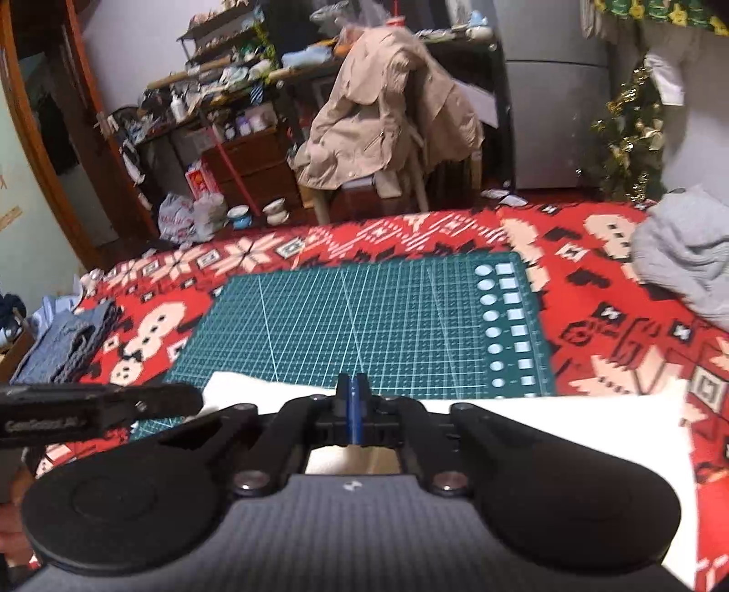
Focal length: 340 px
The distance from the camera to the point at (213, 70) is 1.50 meters.
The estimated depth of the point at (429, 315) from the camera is 0.24 meters.
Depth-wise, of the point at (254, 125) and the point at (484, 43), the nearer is the point at (484, 43).
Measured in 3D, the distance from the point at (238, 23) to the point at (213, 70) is 0.34 meters.
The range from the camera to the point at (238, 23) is 1.39 meters.
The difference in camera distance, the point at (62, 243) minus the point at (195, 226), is -0.53 meters.
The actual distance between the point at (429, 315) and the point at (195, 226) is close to 1.94 meters.
